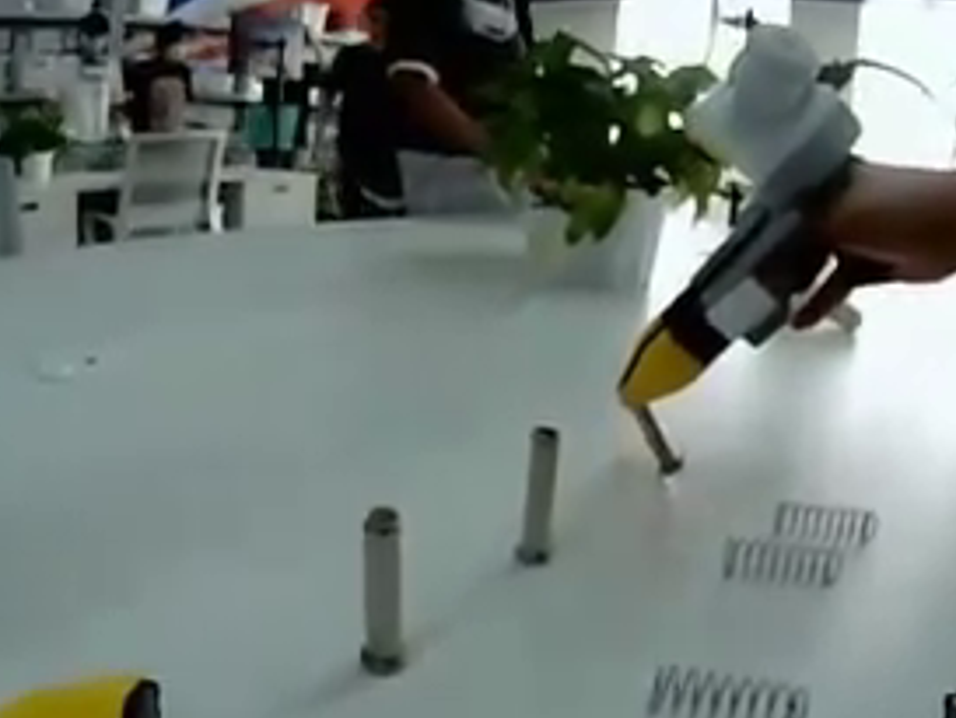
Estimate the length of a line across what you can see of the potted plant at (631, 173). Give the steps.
Real span ≈ 29.4 cm
Edges: (492, 139), (713, 193)
Apparent span = √((713 - 492)² + (193 - 139)²) = 228 px
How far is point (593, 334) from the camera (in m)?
0.71
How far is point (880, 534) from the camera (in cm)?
35.0
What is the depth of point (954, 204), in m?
0.30
